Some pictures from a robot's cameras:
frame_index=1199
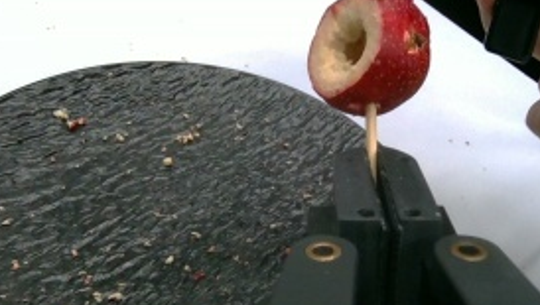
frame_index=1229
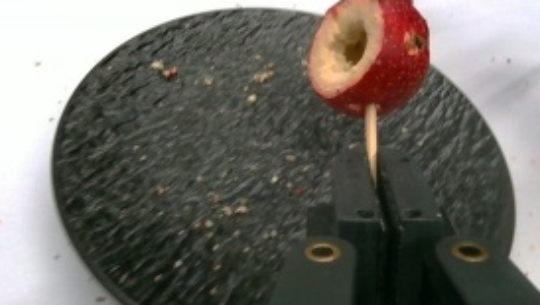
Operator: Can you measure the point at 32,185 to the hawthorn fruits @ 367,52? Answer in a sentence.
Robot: The estimated distance from the hawthorn fruits @ 367,52 to the point at 32,185 is 166 mm.
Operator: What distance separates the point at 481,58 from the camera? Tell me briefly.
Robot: The point at 481,58 sits 310 mm from the camera.
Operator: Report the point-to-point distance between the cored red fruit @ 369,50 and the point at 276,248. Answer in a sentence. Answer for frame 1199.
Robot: Going straight from the cored red fruit @ 369,50 to the point at 276,248 covers 124 mm.
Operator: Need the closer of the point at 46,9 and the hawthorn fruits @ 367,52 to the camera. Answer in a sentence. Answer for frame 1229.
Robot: The nearer to the camera, of the point at 46,9 and the hawthorn fruits @ 367,52, is the hawthorn fruits @ 367,52.
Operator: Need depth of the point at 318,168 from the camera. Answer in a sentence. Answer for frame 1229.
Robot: From the lens, the point at 318,168 is about 207 mm away.
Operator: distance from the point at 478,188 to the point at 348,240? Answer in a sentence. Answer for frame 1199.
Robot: The actual distance between the point at 478,188 and the point at 348,240 is close to 232 mm.
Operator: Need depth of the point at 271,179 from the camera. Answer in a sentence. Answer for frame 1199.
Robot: Measured from the camera, the point at 271,179 is 215 mm away.
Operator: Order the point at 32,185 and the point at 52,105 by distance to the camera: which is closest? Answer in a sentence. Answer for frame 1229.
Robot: Depth-wise, of the point at 32,185 and the point at 52,105, the nearer is the point at 32,185.
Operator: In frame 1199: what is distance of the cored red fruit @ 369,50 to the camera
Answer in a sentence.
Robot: The estimated depth of the cored red fruit @ 369,50 from the camera is 81 mm.
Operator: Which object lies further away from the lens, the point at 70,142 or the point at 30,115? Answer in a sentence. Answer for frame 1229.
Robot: Between the point at 30,115 and the point at 70,142, the one that lies farther from the camera is the point at 30,115.
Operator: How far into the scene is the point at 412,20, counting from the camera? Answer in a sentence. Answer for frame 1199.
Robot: Seen from the camera, the point at 412,20 lies at a depth of 81 mm.
